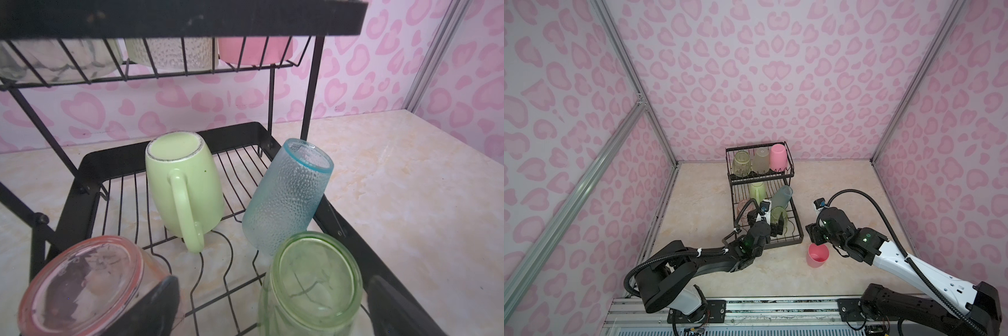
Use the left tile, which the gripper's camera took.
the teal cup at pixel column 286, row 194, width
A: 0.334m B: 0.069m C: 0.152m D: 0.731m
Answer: B
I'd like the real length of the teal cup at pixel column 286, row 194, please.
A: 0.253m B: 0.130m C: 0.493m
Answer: B
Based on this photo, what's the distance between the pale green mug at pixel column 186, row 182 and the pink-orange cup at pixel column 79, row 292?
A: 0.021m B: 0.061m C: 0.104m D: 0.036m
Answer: C
